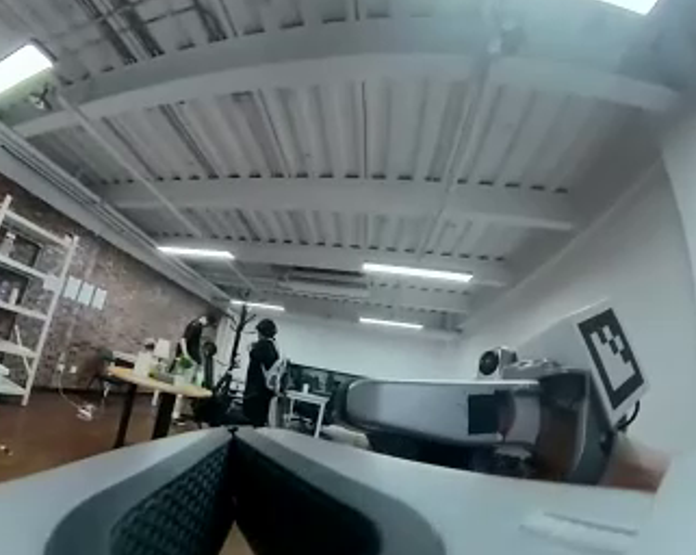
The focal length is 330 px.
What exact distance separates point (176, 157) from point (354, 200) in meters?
1.90

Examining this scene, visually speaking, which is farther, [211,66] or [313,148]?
[313,148]

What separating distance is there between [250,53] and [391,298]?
4.84 meters

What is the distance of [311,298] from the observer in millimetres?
6045

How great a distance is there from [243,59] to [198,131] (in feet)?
4.04

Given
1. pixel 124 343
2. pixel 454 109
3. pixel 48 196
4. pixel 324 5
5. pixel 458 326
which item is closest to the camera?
pixel 324 5

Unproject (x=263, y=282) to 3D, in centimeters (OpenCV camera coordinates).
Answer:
(-144.5, 9.7, 559.6)

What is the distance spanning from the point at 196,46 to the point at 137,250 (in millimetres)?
3900

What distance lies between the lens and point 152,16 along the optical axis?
1479mm

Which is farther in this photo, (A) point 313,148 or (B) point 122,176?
(B) point 122,176

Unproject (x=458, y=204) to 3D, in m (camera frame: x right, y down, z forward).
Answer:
(1.031, -0.650, 3.115)

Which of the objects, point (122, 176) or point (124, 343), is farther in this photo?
point (124, 343)

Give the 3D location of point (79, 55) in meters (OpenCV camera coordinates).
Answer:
(-1.889, -1.772, 1.611)

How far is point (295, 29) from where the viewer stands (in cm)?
168.8

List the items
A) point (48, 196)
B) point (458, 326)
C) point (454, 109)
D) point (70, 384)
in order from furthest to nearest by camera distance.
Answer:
1. point (458, 326)
2. point (70, 384)
3. point (48, 196)
4. point (454, 109)

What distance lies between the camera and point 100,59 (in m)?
1.71

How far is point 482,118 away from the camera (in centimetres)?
239.4

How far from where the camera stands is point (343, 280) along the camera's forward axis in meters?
5.64

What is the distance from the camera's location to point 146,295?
5035mm

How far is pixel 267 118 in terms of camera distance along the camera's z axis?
2.48 metres

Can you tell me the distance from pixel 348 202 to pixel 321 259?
70.07 inches

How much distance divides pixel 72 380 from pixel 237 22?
4.83 metres

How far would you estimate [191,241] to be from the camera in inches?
196.92
